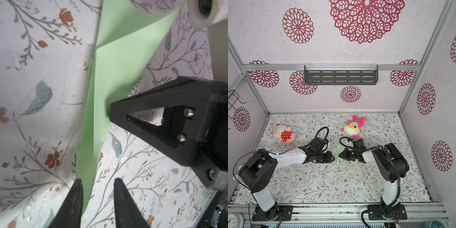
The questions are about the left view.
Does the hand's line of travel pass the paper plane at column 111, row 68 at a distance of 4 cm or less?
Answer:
no
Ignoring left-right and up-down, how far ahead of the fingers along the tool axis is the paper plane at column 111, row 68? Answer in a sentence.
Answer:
Along where the gripper points, the separation between its tips and the paper plane at column 111, row 68 is 0.075 m.
